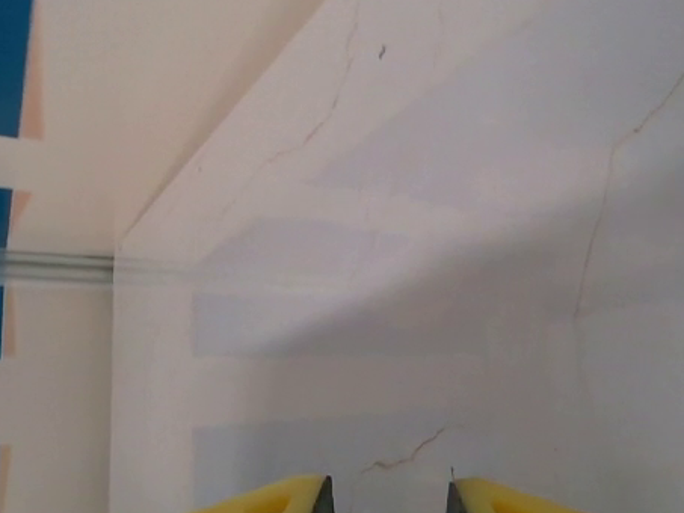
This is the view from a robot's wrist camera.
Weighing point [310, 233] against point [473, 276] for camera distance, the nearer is point [473, 276].
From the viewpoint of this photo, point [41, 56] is 37.6 cm away.
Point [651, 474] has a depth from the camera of 13.5 cm.
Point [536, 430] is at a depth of 16.8 cm.
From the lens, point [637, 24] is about 15.0 cm away.
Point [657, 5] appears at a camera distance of 14.5 cm.
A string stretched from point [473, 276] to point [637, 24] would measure 8.8 cm.
